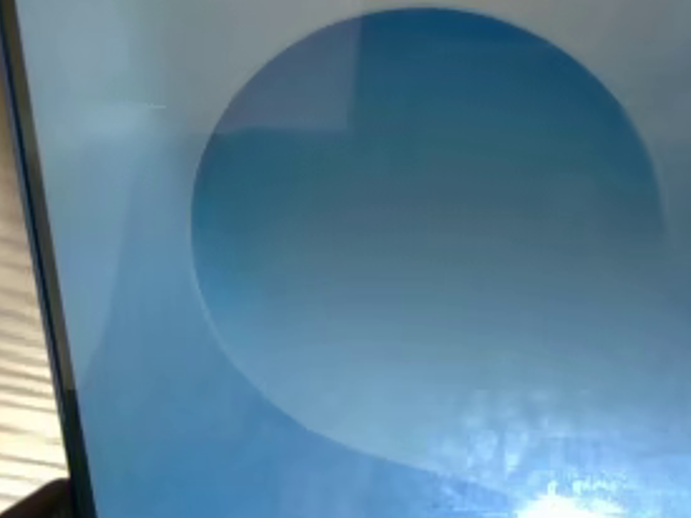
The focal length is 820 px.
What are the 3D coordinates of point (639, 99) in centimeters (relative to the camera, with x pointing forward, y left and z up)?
(7.1, -2.7, 1.4)

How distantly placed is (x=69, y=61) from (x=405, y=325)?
38 mm

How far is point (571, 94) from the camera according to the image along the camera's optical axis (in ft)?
0.232

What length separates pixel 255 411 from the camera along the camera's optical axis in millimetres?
82

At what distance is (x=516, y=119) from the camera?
7.2 centimetres

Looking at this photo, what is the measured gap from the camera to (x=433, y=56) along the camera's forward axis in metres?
0.071

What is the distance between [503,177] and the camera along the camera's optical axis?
0.242 feet

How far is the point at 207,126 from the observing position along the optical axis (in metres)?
0.074

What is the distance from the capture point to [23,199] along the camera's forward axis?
127 millimetres

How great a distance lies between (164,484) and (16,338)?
0.064 m

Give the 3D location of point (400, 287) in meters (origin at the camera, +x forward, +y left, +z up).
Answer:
(0.078, -0.005, -0.003)

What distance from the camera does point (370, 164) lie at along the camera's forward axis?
74 mm

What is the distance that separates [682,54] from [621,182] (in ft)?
0.041

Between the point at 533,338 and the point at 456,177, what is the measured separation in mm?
18

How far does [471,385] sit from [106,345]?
35 mm

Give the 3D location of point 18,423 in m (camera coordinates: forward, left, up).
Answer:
(0.146, 0.055, -0.028)

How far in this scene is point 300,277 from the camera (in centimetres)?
7.8

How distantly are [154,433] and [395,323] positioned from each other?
0.086ft
